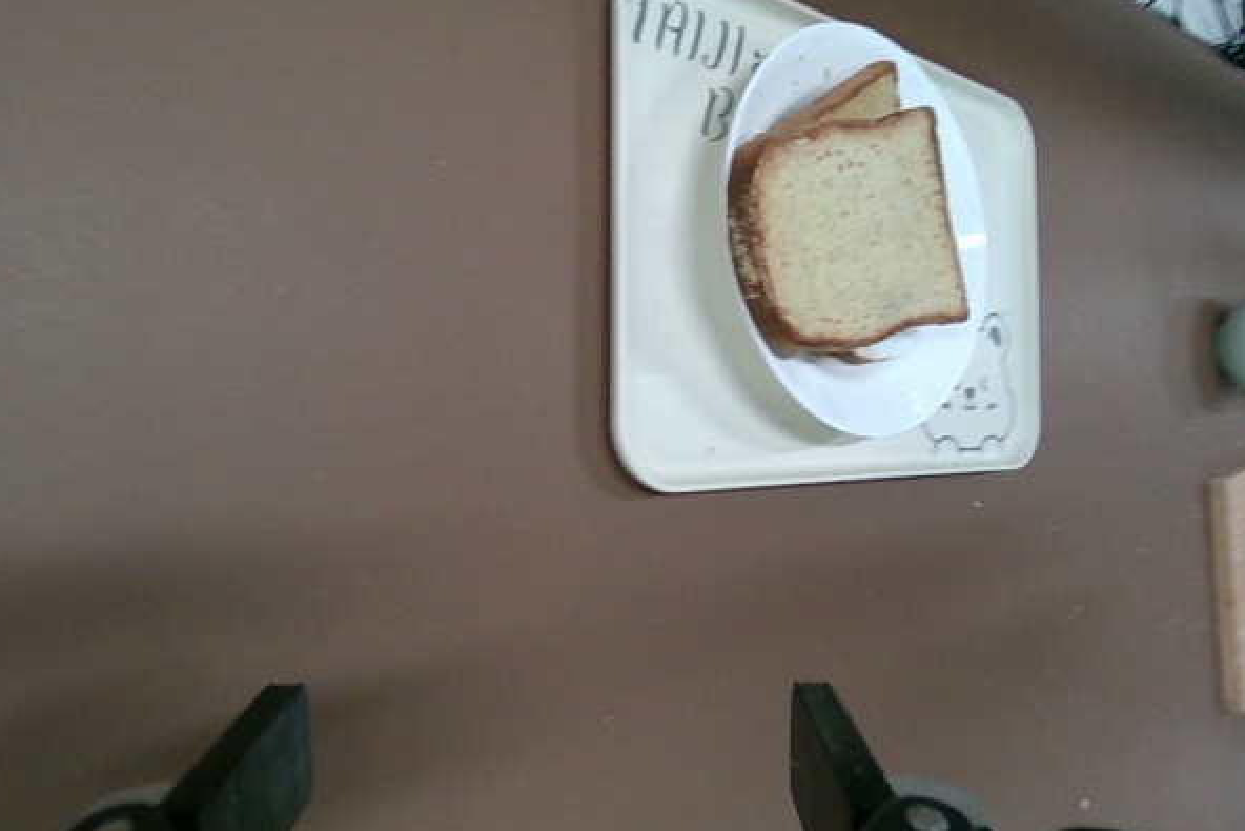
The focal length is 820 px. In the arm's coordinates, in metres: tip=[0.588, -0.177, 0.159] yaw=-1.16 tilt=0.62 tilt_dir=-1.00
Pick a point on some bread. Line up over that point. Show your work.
Bread: pixel (842, 240)
Spot straight below the gripper: (319, 566)
Gap right in the image ≈ 0.233 m
Gap up in the image ≈ 0.134 m
Image right, in the arm's axes = (cos(yaw), sin(yaw)) = (cos(-1.16), sin(-1.16)) = (0.399, -0.917)
Image up, in the arm's axes = (-sin(yaw), cos(yaw)) = (0.917, 0.399)
Move = gap right × image right + gap up × image up = 0.233 × (0.399, -0.917) + 0.134 × (0.917, 0.399) = (0.216, -0.160) m
New position = tip + move = (0.588, -0.177) + (0.216, -0.160) = (0.804, -0.337) m
Length of the move = √(0.216² + (-0.160)²) = 0.269 m
Lined up already (within 0.02 m)? 0.269 ≥ 0.02, so no
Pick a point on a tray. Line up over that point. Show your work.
Tray: pixel (703, 415)
Spot straight below the gripper: (319, 566)
Gap right in the image ≈ 0.191 m
Gap up in the image ≈ 0.051 m
Image right, in the arm's axes = (cos(yaw), sin(yaw)) = (cos(-1.16), sin(-1.16)) = (0.399, -0.917)
Image up, in the arm's axes = (-sin(yaw), cos(yaw)) = (0.917, 0.399)
Move = gap right × image right + gap up × image up = 0.191 × (0.399, -0.917) + 0.051 × (0.917, 0.399) = (0.123, -0.155) m
New position = tip + move = (0.588, -0.177) + (0.123, -0.155) = (0.711, -0.332) m
Length of the move = √(0.123² + (-0.155)²) = 0.198 m
Lined up already (within 0.02 m)? 0.198 ≥ 0.02, so no
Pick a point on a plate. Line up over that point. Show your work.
Plate: pixel (888, 394)
Spot straight below the gripper: (319, 566)
Gap right in the image ≈ 0.334 m
Gap up in the image ≈ 0.061 m
Image right, in the arm's axes = (cos(yaw), sin(yaw)) = (cos(-1.16), sin(-1.16)) = (0.399, -0.917)
Image up, in the arm's axes = (-sin(yaw), cos(yaw)) = (0.917, 0.399)
Move = gap right × image right + gap up × image up = 0.334 × (0.399, -0.917) + 0.061 × (0.917, 0.399) = (0.189, -0.282) m
New position = tip + move = (0.588, -0.177) + (0.189, -0.282) = (0.777, -0.459) m
Length of the move = √(0.189² + (-0.282)²) = 0.339 m
Lined up already (within 0.02 m)? 0.339 ≥ 0.02, so no
